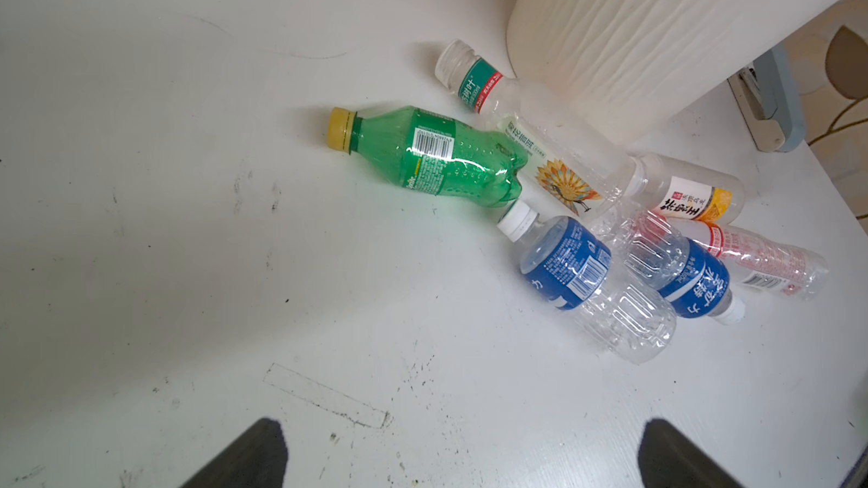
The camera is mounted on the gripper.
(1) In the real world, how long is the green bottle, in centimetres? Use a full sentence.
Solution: The estimate for the length of the green bottle is 15.2 cm.
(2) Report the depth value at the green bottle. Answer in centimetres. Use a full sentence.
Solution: The distance from the camera to the green bottle comes out to 27.5 cm.
